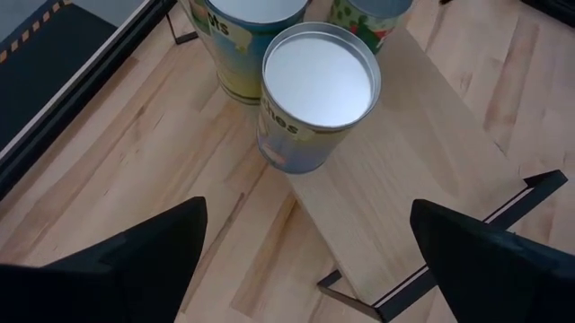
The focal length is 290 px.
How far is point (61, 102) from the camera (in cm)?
35.8
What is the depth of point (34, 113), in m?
1.17
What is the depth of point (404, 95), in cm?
28.6
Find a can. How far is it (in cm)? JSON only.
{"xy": [320, 71], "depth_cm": 16.4}
